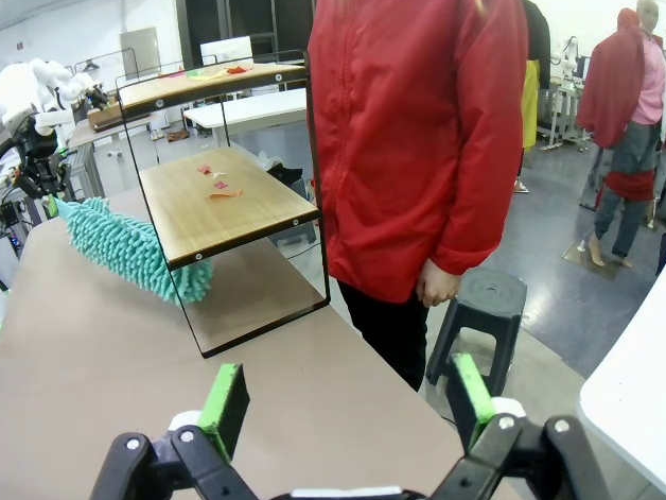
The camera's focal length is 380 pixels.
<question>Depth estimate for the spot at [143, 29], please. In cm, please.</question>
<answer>I'd say 493.9 cm.</answer>
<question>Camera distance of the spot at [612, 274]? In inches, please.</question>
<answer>It's roughly 69.0 in from the lens.</answer>
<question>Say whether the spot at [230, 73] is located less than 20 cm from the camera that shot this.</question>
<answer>no</answer>
